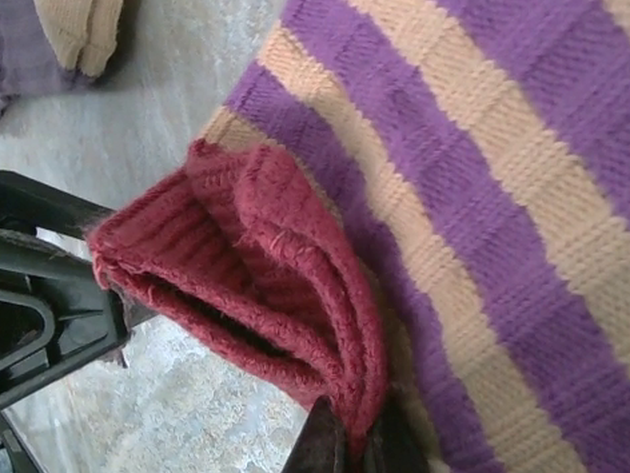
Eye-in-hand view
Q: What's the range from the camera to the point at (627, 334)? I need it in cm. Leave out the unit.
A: 6.2
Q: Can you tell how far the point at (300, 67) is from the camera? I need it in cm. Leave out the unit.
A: 9.3
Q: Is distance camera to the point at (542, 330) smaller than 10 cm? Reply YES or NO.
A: YES
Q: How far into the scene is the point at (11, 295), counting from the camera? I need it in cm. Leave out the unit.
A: 10.7
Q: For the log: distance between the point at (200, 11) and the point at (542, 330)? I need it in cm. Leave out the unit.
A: 11.5
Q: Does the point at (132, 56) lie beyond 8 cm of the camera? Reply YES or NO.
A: YES
